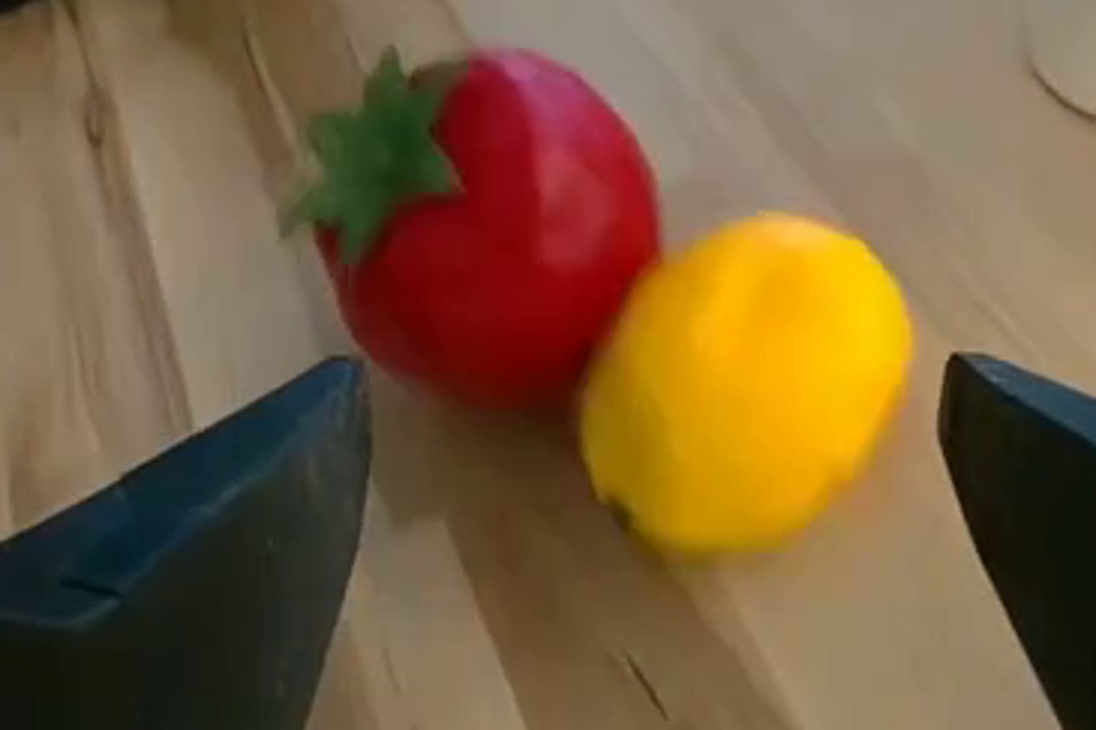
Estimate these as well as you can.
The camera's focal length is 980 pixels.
Operator: I'd like to know the width of the yellow oval fruit at (755,358). Measure in centimetres. A rough figure will do.
Robot: 5 cm.
Operator: What depth does the camera see the yellow oval fruit at (755,358) at? Measure in centimetres. A rough figure will do.
Robot: 16 cm.
